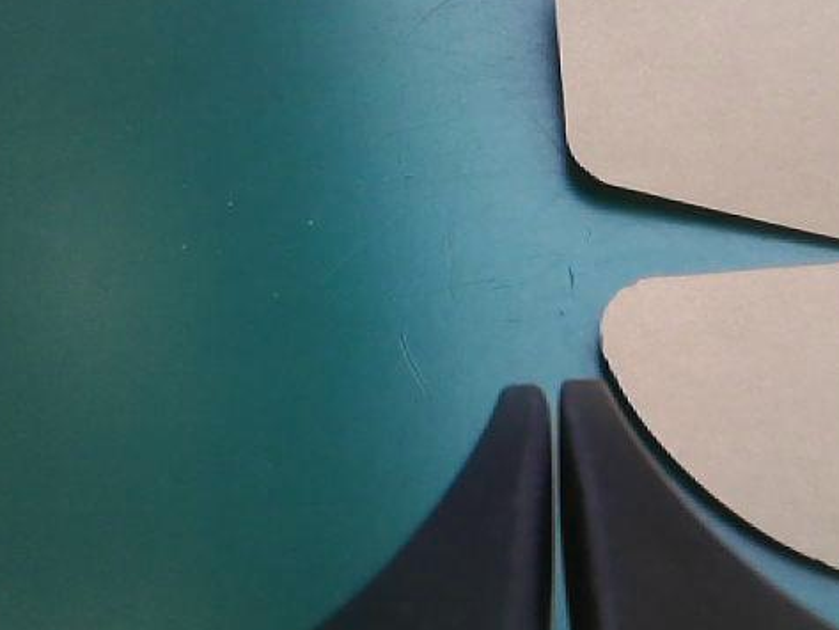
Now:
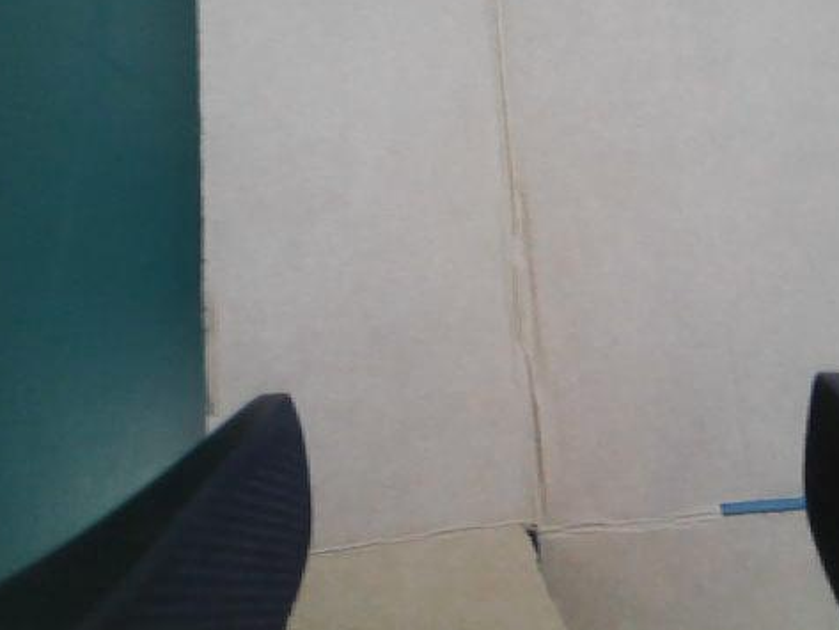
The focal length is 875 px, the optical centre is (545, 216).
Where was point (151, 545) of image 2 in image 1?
on the gripper
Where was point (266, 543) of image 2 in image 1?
on the gripper
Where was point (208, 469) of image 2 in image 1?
on the gripper
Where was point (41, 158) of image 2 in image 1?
out of view
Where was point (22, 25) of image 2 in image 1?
out of view
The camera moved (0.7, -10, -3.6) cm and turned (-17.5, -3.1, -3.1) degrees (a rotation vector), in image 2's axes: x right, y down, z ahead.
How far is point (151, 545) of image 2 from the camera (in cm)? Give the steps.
Same point in image 1: it moves with the camera, so can't triangulate
Depth by eye ≈ 8.0 cm
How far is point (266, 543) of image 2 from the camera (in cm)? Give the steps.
Same point in image 1: it moves with the camera, so can't triangulate
Depth by eye ≈ 10.4 cm
